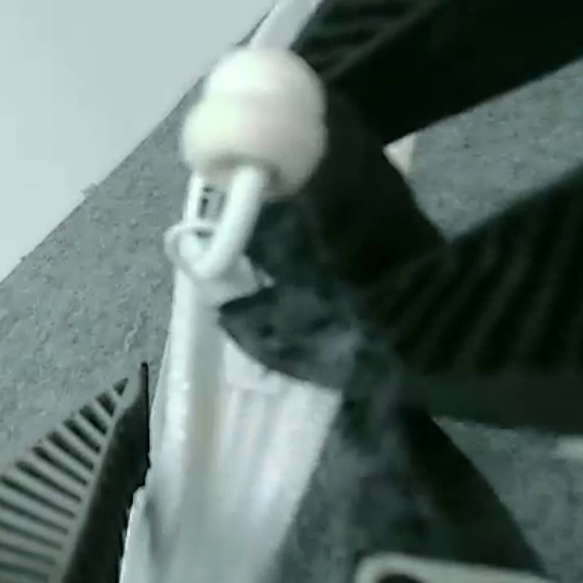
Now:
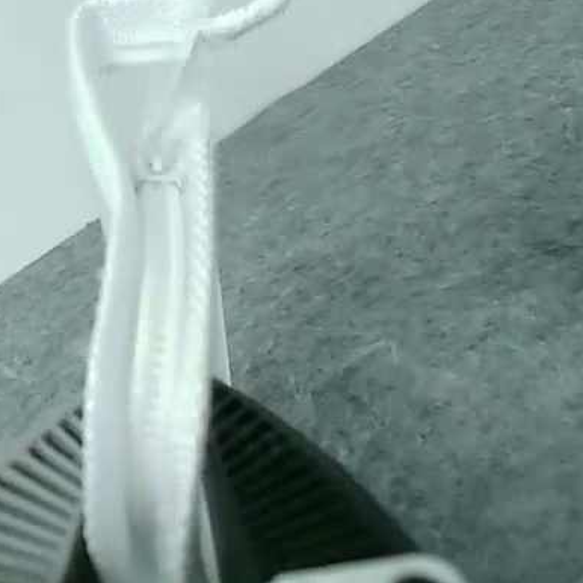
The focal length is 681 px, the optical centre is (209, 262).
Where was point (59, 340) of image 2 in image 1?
[12, 395]
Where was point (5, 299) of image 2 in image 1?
out of view
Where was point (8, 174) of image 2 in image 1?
out of view
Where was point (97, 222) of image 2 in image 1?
[32, 256]
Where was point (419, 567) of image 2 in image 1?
on the gripper
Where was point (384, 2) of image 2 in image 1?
out of view
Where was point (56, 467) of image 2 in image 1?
on the gripper
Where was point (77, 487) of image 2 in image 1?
on the gripper
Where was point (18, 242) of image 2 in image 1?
out of view
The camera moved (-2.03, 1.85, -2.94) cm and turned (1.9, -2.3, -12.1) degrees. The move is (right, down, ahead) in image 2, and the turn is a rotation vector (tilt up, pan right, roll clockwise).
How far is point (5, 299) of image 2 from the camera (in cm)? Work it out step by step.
Same point in image 1: out of view, so can't triangulate
Depth by eye ≈ 50.5 cm
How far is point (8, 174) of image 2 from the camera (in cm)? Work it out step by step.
Same point in image 1: out of view, so can't triangulate
Depth by eye ≈ 49.8 cm
